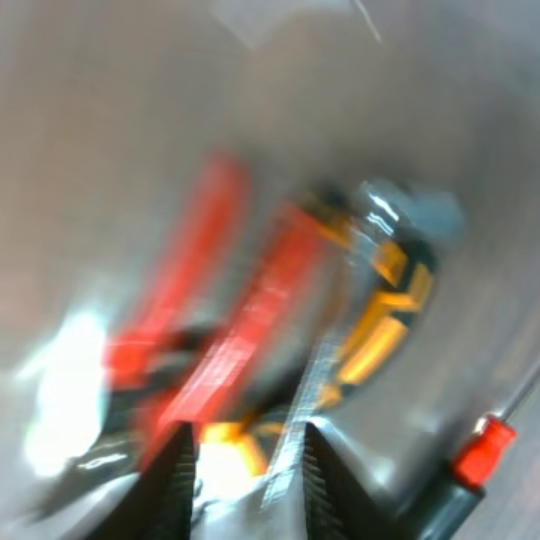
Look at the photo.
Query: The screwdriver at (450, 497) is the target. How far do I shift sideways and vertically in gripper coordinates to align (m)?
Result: 0.068 m right; 0.070 m down
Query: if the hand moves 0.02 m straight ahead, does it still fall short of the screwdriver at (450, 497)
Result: yes
